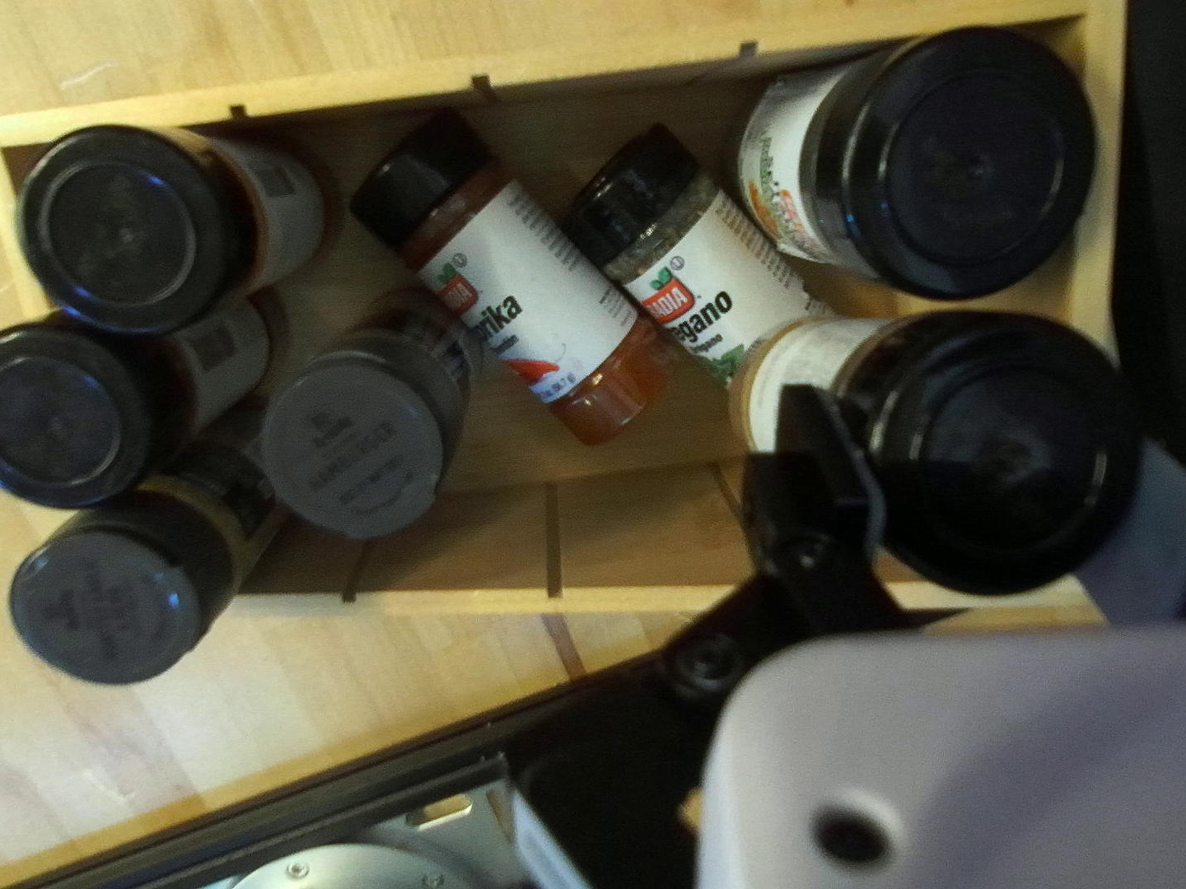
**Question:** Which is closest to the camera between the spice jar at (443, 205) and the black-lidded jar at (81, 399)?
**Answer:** The black-lidded jar is in front.

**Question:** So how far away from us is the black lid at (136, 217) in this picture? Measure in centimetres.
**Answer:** About 18.1 centimetres.

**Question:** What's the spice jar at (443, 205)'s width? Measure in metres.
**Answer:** Roughly 0.040 metres.

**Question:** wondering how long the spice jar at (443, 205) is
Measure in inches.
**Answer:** It comes to about 4.2 inches.

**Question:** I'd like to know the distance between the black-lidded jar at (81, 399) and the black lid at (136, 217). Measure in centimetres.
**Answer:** The distance is about 4.3 centimetres.

